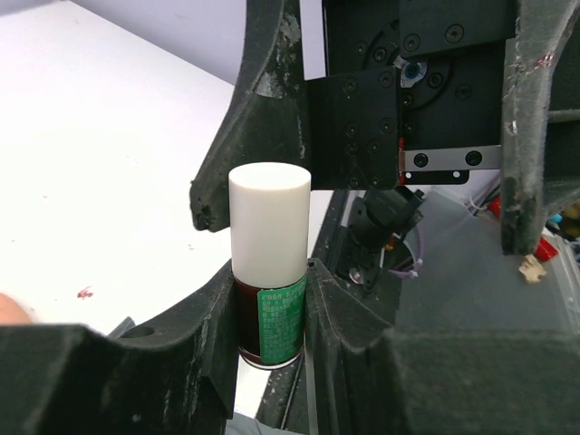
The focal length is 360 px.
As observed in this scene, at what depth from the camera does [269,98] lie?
5.02 inches

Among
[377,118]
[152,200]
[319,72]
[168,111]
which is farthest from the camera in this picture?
[319,72]

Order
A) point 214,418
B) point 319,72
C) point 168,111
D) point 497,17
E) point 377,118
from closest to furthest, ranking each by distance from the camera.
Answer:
point 214,418 → point 497,17 → point 377,118 → point 168,111 → point 319,72

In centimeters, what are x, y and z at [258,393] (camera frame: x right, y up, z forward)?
(-3.8, -19.6, 40.3)

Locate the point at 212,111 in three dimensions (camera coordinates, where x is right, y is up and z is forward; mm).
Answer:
(-160, 222, 709)

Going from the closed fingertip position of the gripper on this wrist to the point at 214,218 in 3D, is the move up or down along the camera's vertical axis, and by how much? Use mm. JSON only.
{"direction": "up", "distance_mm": 20}

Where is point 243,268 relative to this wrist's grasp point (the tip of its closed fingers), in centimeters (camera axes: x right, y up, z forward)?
(-0.8, 0.5, -4.5)

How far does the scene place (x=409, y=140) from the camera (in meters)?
0.158

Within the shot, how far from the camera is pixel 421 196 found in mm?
503

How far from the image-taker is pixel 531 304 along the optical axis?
689mm

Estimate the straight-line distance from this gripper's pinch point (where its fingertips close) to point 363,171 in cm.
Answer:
5.6

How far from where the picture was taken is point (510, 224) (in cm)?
6.7

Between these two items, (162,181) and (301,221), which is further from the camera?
(162,181)

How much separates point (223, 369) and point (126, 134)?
57.7 centimetres

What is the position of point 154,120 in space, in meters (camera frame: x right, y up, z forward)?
(-0.245, 0.180, 0.628)

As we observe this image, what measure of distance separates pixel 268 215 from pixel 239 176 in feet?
0.049

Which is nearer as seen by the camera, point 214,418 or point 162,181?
point 214,418

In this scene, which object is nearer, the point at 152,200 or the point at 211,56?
the point at 152,200

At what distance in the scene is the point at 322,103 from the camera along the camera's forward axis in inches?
6.18

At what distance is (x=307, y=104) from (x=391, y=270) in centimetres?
49.2

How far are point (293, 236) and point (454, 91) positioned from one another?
99 millimetres

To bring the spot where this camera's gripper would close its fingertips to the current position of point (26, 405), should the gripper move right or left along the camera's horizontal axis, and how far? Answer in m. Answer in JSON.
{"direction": "left", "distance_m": 0.017}

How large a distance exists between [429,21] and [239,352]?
139mm

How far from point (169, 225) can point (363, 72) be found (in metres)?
0.415

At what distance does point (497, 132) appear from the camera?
0.141m

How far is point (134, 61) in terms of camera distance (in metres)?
0.719

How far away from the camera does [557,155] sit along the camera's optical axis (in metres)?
0.111
